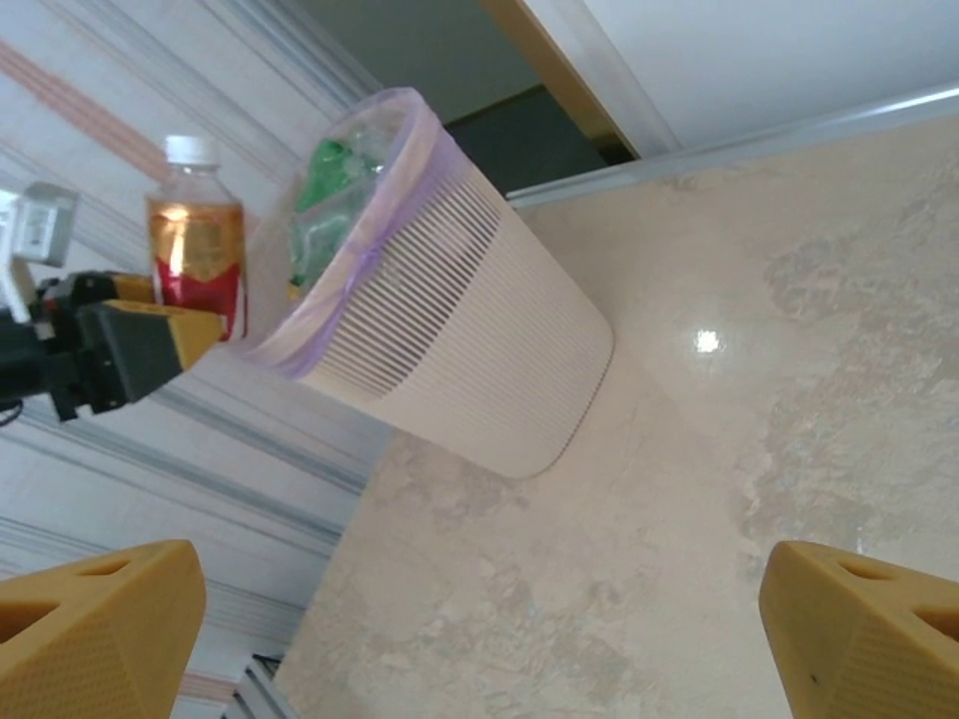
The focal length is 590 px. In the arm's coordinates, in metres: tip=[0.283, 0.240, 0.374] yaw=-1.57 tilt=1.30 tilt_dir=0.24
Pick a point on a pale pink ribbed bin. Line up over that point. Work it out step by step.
Pale pink ribbed bin: at (450, 345)
Going straight down, the gripper lands: below the image
Offset right in the image ~ -0.174 m
Offset up in the image ~ 0.274 m
Image right, in the arm's axes = (cos(yaw), sin(yaw)) = (cos(-1.57), sin(-1.57)) = (0.001, -1.000)
Image up, in the arm's axes = (-sin(yaw), cos(yaw)) = (1.000, 0.001)
Move = offset right * image right + offset up * image up = -0.174 * (0.001, -1.000) + 0.274 * (1.000, 0.001) = (0.274, 0.174) m
Target = tip + move = (0.283, 0.240) + (0.274, 0.174) = (0.557, 0.414) m
Distance to move = sqrt(0.274**2 + 0.174**2) = 0.325 m
Lined up before the move (within 0.02 m)? 0.325 >= 0.02, so no
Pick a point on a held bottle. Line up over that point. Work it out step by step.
Held bottle: at (195, 247)
Going straight down, the gripper lands: below the image
Offset right in the image ~ -0.225 m
Offset up in the image ~ 0.260 m
Image right, in the arm's axes = (cos(yaw), sin(yaw)) = (cos(-1.57), sin(-1.57)) = (0.001, -1.000)
Image up, in the arm's axes = (-sin(yaw), cos(yaw)) = (1.000, 0.001)
Move = offset right * image right + offset up * image up = -0.225 * (0.001, -1.000) + 0.260 * (1.000, 0.001) = (0.260, 0.225) m
Target = tip + move = (0.283, 0.240) + (0.260, 0.225) = (0.543, 0.465) m
Distance to move = sqrt(0.260**2 + 0.225**2) = 0.344 m
Lined up before the move (within 0.02 m)? 0.344 >= 0.02, so no
